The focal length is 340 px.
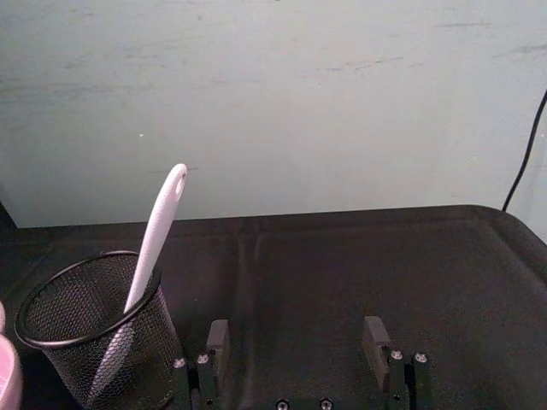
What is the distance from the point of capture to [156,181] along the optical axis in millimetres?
803

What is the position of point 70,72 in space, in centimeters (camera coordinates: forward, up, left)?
(68.0, 27.3, 41.3)

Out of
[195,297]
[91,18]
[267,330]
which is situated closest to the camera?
[267,330]

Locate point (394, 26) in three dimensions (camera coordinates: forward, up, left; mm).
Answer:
(611, 329, -222)

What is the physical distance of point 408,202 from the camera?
2.634 feet

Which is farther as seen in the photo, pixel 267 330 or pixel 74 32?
pixel 74 32

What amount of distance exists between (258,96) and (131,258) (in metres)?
0.508

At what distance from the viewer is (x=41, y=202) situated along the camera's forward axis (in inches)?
33.61

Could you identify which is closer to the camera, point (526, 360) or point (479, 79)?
point (526, 360)

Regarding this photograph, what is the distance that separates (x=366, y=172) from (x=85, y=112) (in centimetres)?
63.3

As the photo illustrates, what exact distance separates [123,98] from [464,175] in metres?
0.767

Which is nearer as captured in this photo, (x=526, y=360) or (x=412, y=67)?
(x=526, y=360)

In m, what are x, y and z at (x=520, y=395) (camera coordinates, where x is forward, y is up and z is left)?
(0.248, -0.140, -0.183)

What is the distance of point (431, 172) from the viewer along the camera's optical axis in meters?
0.758

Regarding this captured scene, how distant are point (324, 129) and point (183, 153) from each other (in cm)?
31.9

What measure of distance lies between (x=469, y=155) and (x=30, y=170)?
1.021m

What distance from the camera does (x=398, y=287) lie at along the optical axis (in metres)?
0.343

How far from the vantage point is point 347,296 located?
0.338 m

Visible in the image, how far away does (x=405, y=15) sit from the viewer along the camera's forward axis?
1.977 ft

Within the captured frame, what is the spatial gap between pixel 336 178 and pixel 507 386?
1.842 ft

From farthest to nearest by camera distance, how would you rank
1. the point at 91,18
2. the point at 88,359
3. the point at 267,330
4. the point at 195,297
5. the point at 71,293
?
the point at 91,18, the point at 195,297, the point at 267,330, the point at 71,293, the point at 88,359

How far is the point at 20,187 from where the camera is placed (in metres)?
0.833

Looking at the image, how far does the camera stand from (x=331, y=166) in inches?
29.97
